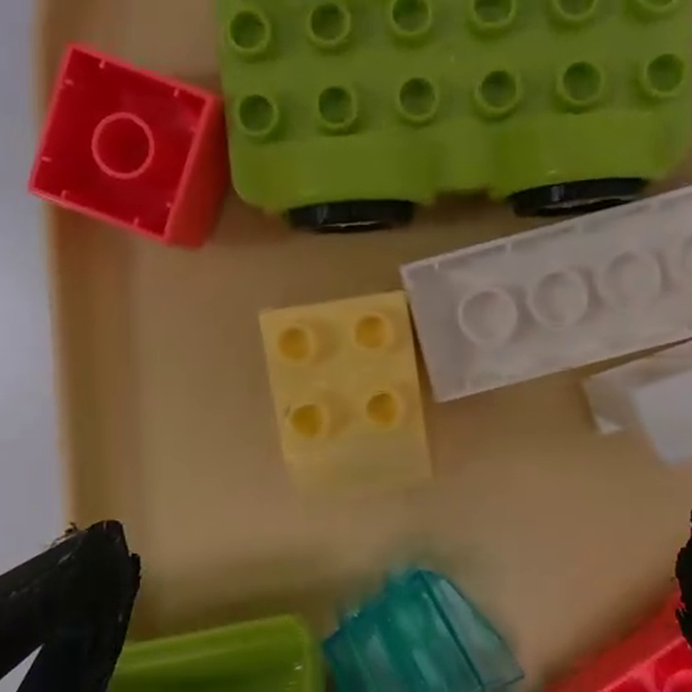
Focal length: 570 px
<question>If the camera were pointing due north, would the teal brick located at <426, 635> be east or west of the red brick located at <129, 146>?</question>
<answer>east</answer>
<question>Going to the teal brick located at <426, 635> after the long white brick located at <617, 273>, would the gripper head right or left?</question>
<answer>left</answer>
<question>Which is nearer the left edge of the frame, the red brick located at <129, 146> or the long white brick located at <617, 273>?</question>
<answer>the red brick</answer>
